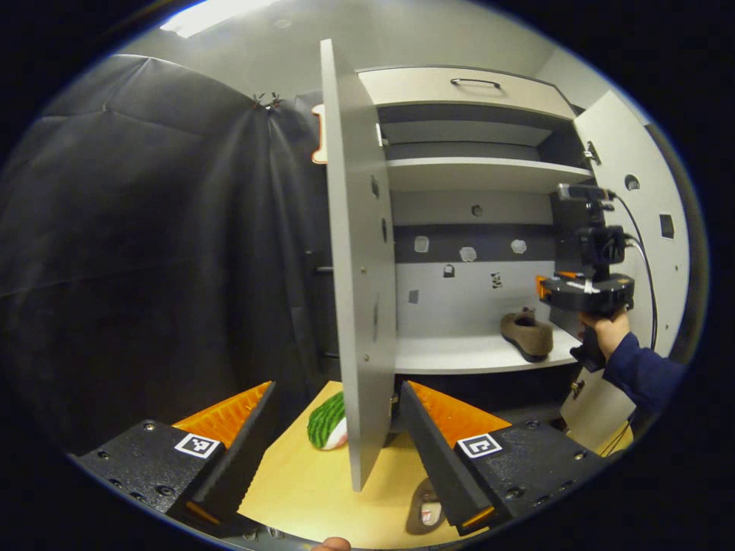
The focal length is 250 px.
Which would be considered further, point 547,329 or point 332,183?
point 547,329

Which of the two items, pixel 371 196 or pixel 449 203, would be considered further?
pixel 449 203

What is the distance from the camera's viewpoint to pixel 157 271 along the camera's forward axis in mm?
449

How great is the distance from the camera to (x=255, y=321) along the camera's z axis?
0.81m

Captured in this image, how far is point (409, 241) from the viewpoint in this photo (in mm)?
660

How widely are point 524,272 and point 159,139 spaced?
1133mm

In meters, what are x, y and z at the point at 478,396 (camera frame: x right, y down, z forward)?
(0.317, 0.376, 0.559)

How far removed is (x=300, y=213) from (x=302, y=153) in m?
0.26

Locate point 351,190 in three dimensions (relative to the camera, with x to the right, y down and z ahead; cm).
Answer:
(-1.3, -8.6, 20.6)

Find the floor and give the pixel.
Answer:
(310, 482)

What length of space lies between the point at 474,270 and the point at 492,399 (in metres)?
0.41

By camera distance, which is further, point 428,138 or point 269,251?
point 269,251

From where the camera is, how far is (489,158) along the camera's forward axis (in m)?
0.39

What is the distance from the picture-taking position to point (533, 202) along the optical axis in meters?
0.55

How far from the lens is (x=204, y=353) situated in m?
0.56

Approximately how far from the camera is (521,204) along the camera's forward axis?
558 millimetres

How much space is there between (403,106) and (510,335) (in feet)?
2.10

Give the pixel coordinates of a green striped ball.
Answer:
(328,422)

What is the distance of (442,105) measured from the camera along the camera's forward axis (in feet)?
1.36
